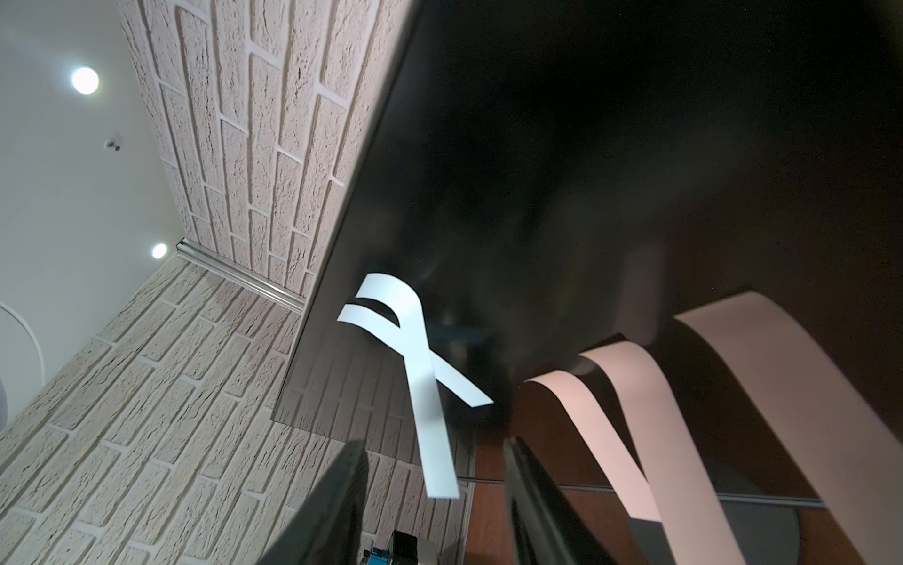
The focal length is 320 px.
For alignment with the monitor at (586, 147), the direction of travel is right.
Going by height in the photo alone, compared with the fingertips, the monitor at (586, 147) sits higher.
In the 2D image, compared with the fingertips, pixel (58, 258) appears higher.
